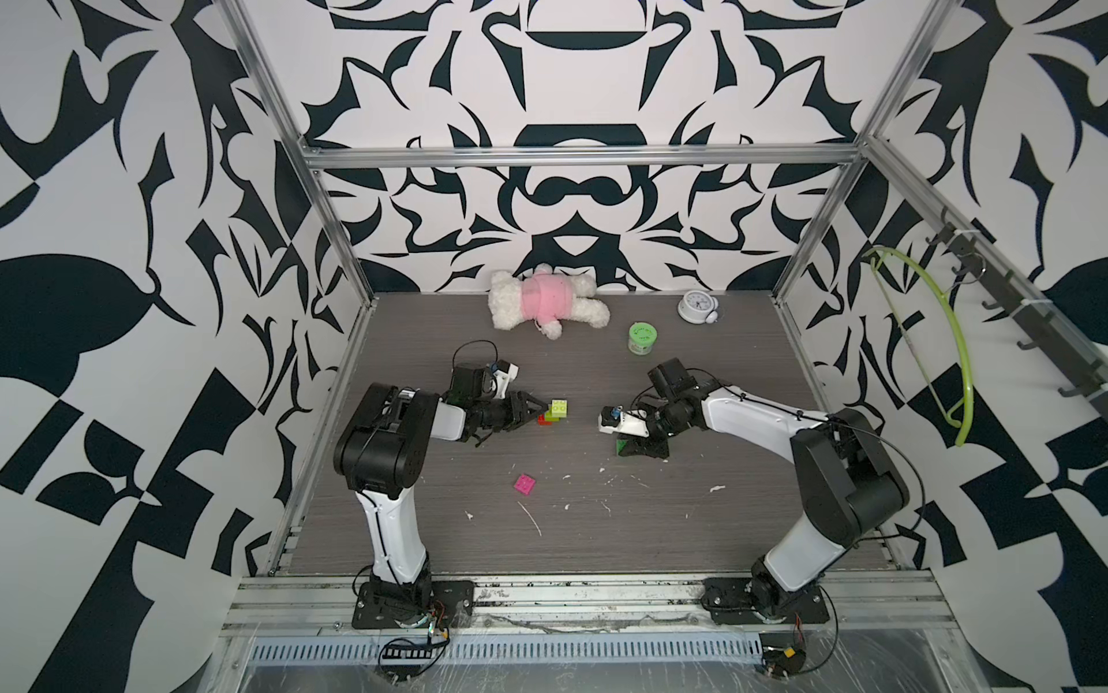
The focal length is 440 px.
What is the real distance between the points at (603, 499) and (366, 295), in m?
0.86
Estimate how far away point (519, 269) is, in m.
1.21
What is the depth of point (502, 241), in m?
1.15
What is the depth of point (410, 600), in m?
0.65
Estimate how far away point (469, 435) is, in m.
0.79
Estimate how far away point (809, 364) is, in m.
1.14
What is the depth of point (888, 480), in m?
0.49
